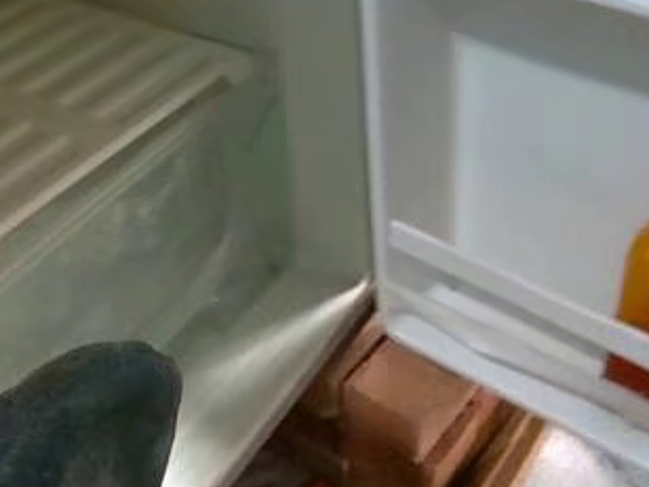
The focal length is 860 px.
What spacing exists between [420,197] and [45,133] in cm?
29.3

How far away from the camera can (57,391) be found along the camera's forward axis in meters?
0.080

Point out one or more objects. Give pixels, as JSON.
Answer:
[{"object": "wire shelf", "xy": [30, 95]}]

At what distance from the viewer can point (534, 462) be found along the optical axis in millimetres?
934

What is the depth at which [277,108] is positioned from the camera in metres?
0.761

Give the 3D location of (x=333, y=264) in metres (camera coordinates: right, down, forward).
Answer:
(0.010, 0.022, 0.853)

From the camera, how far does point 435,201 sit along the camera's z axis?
71.6 cm

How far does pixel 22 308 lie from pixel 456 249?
337 millimetres

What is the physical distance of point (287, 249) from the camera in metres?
0.873

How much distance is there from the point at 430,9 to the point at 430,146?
121 millimetres

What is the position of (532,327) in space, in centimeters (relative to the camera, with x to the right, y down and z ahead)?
(17.2, 7.0, 69.9)

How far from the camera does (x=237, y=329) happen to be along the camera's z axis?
0.810 metres

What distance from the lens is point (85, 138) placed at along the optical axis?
0.648m

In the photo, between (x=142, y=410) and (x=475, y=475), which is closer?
(x=142, y=410)

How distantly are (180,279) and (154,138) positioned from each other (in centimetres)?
13.9

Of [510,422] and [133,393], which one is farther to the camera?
[510,422]

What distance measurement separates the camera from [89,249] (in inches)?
25.61

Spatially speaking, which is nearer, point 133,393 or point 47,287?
point 133,393
